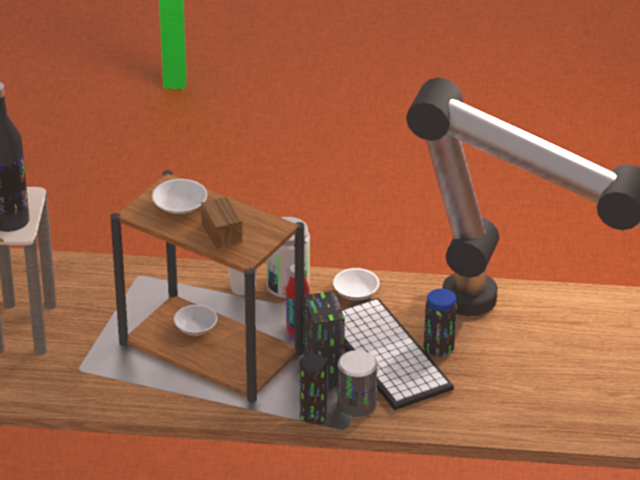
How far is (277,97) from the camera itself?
6.379 m

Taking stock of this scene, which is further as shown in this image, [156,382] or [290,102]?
[290,102]

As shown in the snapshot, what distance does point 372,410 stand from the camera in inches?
157.86

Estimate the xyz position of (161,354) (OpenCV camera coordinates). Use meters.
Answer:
(-0.308, 0.222, 4.132)

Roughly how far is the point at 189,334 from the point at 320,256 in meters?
1.629

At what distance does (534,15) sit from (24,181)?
311.5 cm

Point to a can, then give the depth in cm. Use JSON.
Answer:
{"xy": [357, 384], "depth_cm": 395.1}

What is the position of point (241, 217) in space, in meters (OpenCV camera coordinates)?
(-0.147, -0.042, 3.987)

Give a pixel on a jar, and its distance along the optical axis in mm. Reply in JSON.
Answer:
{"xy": [440, 322], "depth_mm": 4092}

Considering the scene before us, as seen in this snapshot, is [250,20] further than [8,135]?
Yes

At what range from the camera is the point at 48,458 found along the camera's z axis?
512.4cm

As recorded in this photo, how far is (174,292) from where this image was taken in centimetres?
426.7

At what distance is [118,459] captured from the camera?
5122 millimetres

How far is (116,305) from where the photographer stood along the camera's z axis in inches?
162.02

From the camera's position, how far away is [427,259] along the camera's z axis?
575.2 cm

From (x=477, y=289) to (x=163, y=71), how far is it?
2.353 metres

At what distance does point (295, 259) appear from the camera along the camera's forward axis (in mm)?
4011

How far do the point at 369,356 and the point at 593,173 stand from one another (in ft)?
1.761
